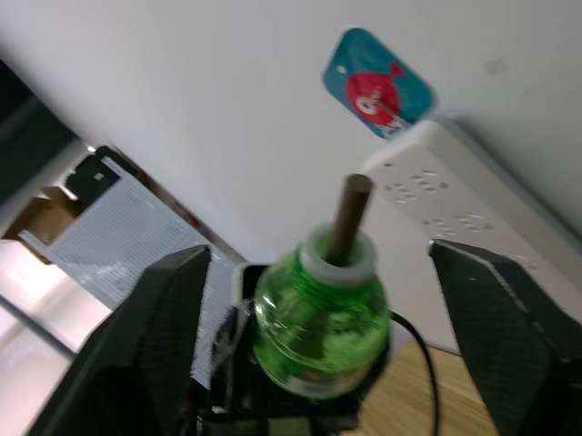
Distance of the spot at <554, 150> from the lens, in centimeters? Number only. 19.3
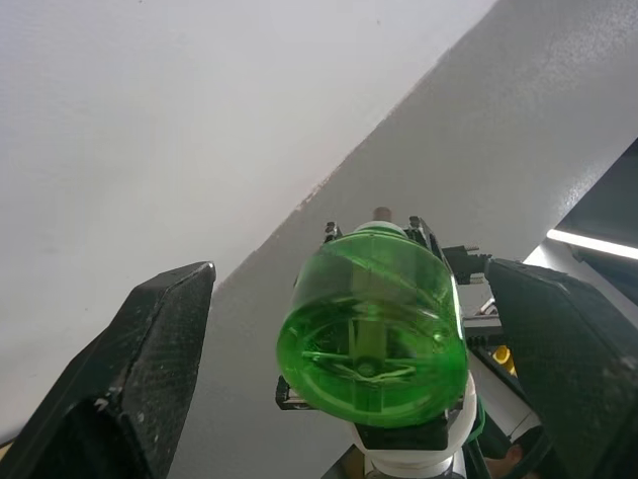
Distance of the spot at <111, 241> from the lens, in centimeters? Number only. 30.0
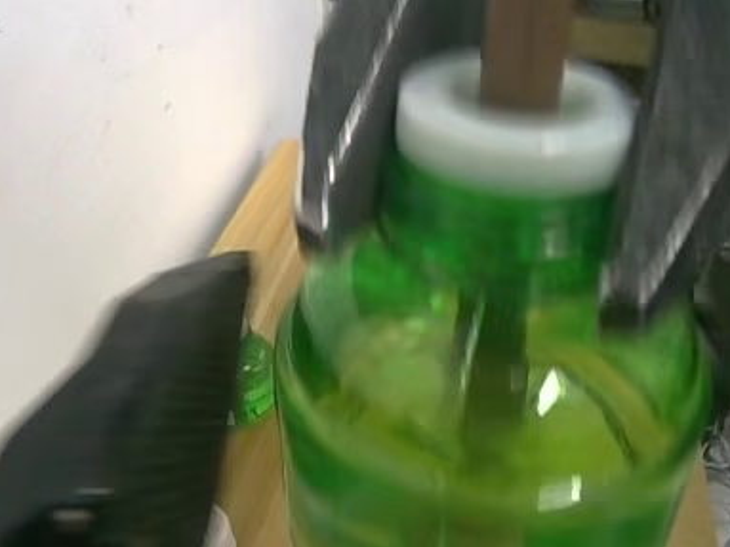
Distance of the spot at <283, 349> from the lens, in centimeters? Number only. 8.6
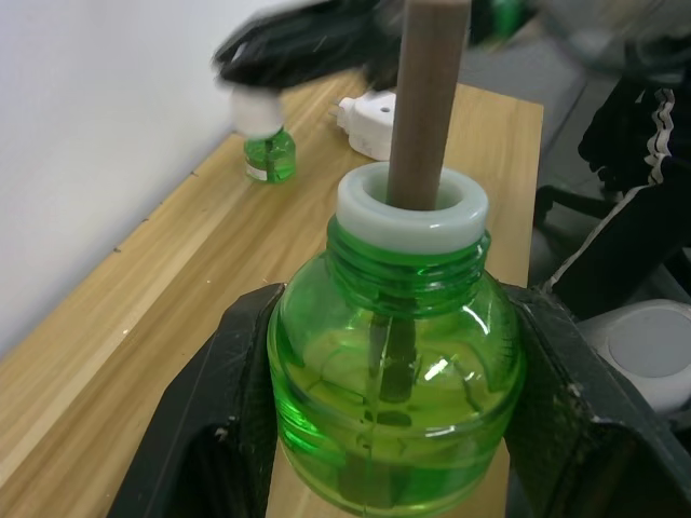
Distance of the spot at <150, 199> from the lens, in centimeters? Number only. 33.6
